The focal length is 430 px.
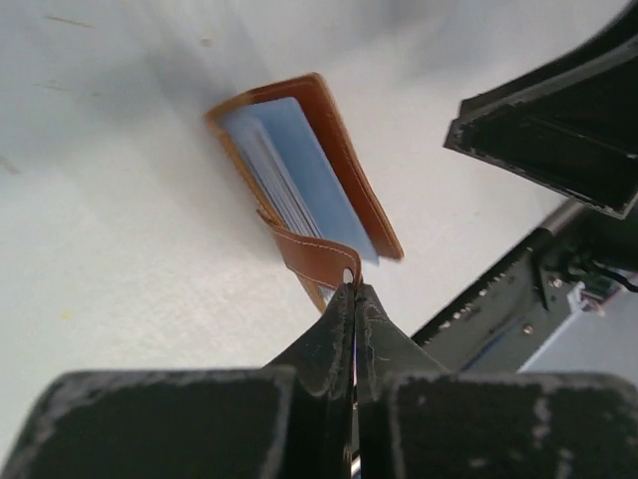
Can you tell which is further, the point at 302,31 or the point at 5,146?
the point at 302,31

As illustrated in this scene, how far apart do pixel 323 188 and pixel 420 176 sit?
0.379 ft

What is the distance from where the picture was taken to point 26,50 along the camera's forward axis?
0.191m

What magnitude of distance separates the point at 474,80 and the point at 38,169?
0.901 feet

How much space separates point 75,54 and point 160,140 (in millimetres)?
49

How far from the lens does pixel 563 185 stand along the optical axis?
0.172 m

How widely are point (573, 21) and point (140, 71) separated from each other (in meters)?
0.344

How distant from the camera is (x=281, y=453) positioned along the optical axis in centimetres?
3.2

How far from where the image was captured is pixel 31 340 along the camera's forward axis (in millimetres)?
218

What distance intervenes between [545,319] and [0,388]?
43.7 cm

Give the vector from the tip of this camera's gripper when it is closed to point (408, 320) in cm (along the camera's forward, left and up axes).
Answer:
(18.6, -5.8, -4.6)

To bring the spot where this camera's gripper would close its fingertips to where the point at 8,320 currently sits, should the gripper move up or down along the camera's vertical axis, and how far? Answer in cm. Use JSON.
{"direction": "down", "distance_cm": 1.9}

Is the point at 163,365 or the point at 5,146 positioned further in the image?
the point at 163,365

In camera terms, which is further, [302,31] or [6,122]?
[302,31]

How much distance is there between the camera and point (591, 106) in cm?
16.1

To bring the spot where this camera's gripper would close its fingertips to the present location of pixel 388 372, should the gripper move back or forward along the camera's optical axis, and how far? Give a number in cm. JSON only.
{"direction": "back", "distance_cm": 7.4}

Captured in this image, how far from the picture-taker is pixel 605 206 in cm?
16.4

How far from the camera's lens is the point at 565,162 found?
171 mm

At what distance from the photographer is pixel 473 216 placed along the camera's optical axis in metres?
0.341

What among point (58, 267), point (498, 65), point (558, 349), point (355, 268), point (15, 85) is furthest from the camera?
point (558, 349)

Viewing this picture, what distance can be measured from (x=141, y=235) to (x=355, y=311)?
0.154 m

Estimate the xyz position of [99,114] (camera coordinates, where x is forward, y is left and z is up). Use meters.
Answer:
(0.208, 0.101, 0.058)

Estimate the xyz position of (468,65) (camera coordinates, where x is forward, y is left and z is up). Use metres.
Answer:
(0.300, -0.108, 0.126)

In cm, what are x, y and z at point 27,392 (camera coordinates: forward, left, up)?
(22.3, 14.3, -7.5)

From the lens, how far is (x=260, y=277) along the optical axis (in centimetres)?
26.6

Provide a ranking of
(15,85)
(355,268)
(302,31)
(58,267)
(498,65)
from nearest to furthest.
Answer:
(355,268) → (15,85) → (58,267) → (302,31) → (498,65)

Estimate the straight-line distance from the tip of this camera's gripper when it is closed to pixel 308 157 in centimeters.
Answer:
8.8
